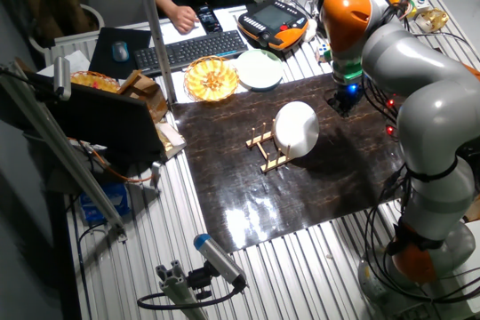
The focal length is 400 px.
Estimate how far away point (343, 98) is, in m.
1.264
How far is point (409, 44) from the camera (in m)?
0.869
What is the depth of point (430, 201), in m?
0.878
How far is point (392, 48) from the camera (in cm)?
87.3
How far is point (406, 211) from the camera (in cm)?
95.6
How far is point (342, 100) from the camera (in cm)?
127.2
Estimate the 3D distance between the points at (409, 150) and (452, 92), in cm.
13.4
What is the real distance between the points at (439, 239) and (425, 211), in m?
0.076
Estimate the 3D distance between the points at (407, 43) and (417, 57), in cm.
4.1
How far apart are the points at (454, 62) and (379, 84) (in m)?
0.162
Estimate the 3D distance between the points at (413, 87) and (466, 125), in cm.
16.6
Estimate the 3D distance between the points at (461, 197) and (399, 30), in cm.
39.0
